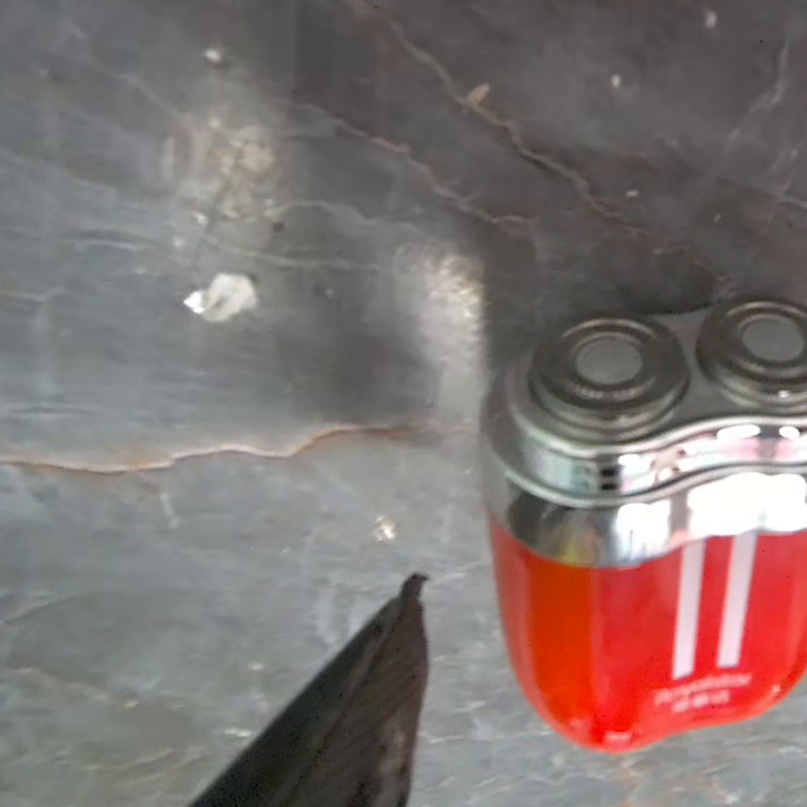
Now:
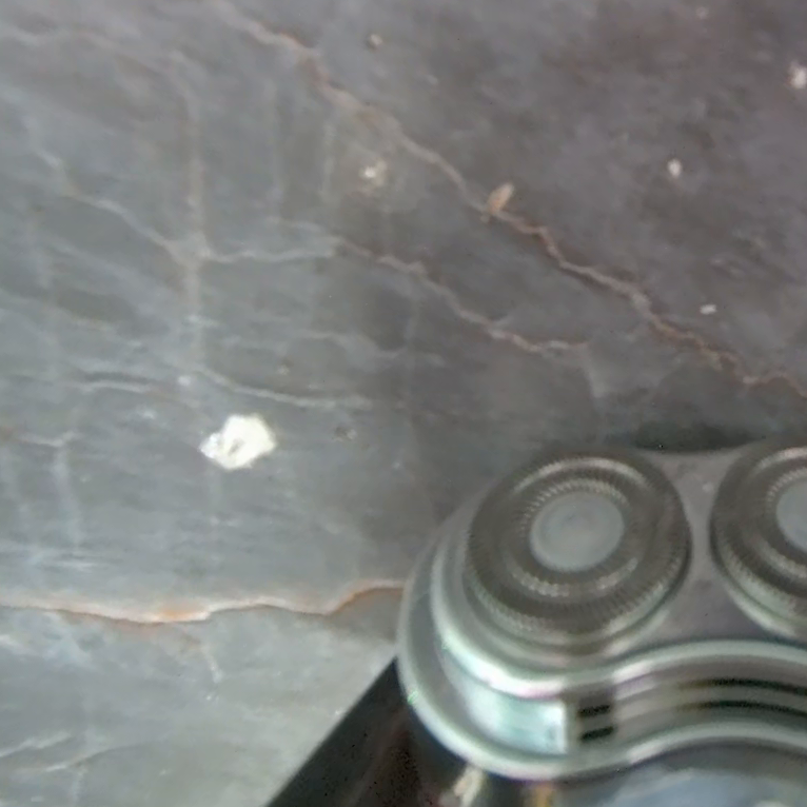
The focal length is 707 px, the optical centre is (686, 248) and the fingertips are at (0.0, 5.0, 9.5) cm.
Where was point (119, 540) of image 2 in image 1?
[91, 392]
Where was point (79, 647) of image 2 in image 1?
[33, 500]
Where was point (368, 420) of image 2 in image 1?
[345, 280]
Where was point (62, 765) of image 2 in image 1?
out of view
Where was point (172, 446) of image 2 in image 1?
[158, 301]
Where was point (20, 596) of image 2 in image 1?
out of view
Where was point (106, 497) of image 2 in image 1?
[84, 350]
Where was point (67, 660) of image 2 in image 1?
[18, 513]
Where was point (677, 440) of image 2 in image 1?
[605, 299]
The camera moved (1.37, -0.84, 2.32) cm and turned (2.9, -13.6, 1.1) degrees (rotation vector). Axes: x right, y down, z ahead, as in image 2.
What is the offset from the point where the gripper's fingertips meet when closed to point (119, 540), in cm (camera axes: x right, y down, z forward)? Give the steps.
In image 1: (91, 392)
Lens distortion: small
Corrected for the turn = (91, 392) rotated by (-2.9, 13.6, -1.1) degrees = (332, 414)
Disparity in x = 332 − 119 = 213 px
Pixels from centre = 332 − 686 = -354 px
Depth = (focal length × move right − pixels from centre × move ahead) / disparity = (707 × 1.37 − (-354) × 2.32) / 213 = (968.59 − (-821.28)) / 213 = 1789.87 / 213 = 8.4 cm
Right of the camera ≈ -6.8 cm
Down from the camera ≈ 3.3 cm
Offset = (right, down, depth) − fingertips = (-6.8, 3.3, 8.4) − (0.0, 5.0, 9.5) = (-6.8, -1.7, -1.1) cm
Between the fingers? no
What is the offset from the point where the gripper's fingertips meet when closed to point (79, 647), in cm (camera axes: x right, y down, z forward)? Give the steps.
In image 1: (33, 500)
Lens distortion: small
Corrected for the turn = (33, 500) rotated by (-2.9, 13.6, -1.1) degrees = (288, 506)
Disparity in x = 288 − 79 = 209 px
Pixels from centre = 288 − 686 = -398 px
Depth = (focal length × move right − pixels from centre × move ahead) / disparity = (707 × 1.37 − (-398) × 2.32) / 209 = (968.59 − (-923.36)) / 209 = 1891.95 / 209 = 9.1 cm
Right of the camera ≈ -7.9 cm
Down from the camera ≈ 4.8 cm
Offset = (right, down, depth) − fingertips = (-7.9, 4.8, 9.1) − (0.0, 5.0, 9.5) = (-7.9, -0.2, -0.4) cm
Between the fingers? no
